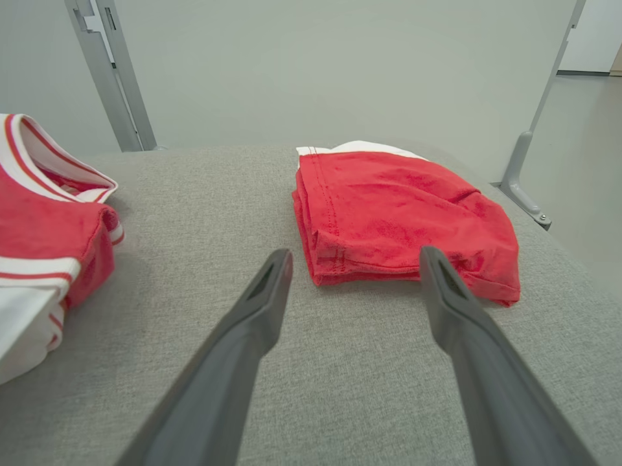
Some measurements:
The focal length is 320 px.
camera range to the garment located at (8, 214) - 19.6cm.
the surface at (591, 81) depth value - 277.5cm.
true distance the surface at (45, 148) to the garment located at (8, 214) - 9.4cm.
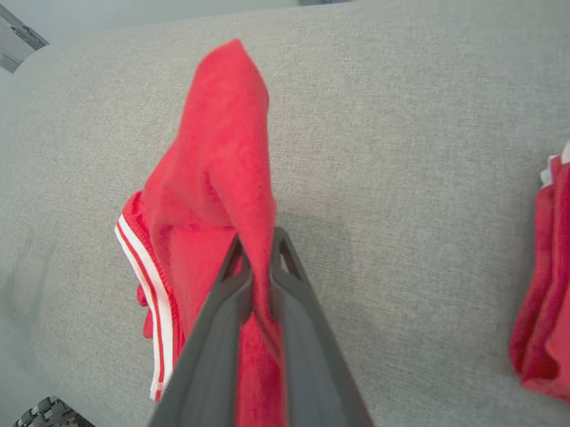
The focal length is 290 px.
camera range to the surface at (346, 225) - 23.2cm.
the surface at (95, 213) depth value - 29.9cm.
true distance the surface at (28, 48) to the surface at (346, 225) - 132.7cm.
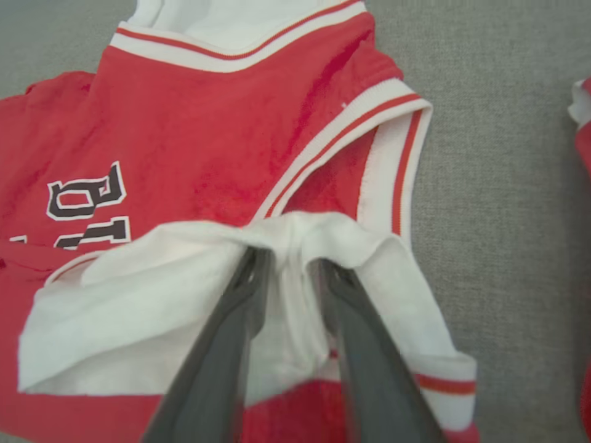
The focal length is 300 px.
camera range to the surface at (322, 38) - 15.4cm.
the surface at (40, 144) depth value - 18.2cm.
true distance the surface at (550, 419) to the surface at (40, 144) - 28.4cm.
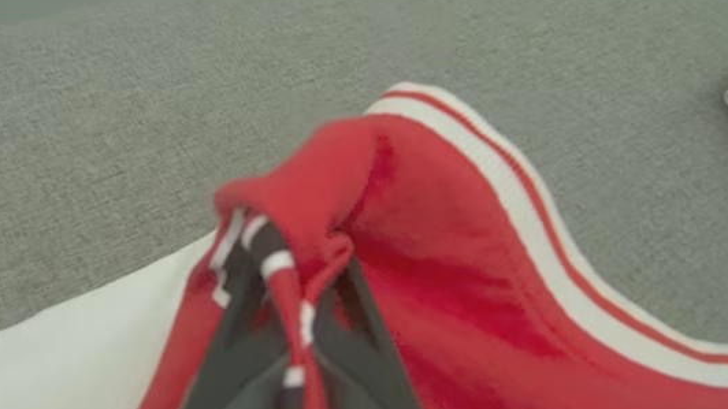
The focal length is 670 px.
camera range to the surface at (585, 178) - 25.1cm.
the surface at (375, 380) depth value - 7.6cm.
true distance the surface at (4, 36) to the surface at (557, 43) - 24.3cm.
